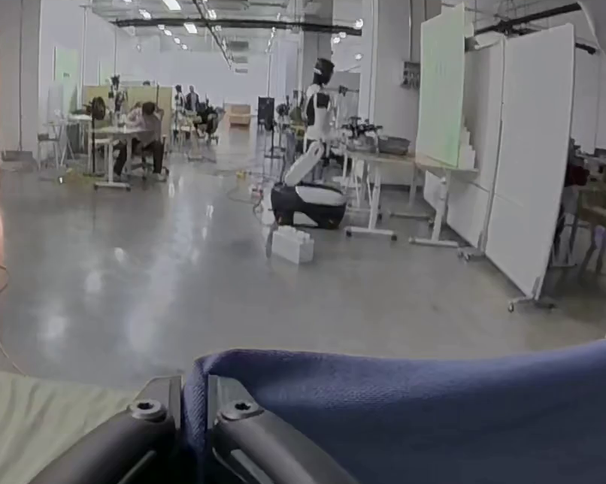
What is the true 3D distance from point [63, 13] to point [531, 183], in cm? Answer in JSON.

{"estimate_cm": 705}

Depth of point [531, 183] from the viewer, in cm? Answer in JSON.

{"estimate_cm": 277}

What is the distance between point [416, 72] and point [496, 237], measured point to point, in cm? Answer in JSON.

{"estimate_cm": 301}

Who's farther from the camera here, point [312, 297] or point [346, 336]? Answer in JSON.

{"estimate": "point [312, 297]"}

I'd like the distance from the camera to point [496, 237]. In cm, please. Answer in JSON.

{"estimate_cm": 331}

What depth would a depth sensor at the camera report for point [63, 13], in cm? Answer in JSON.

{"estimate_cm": 560}

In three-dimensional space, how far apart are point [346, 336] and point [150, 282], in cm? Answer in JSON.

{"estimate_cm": 126}

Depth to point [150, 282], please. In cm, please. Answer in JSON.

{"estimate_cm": 260}

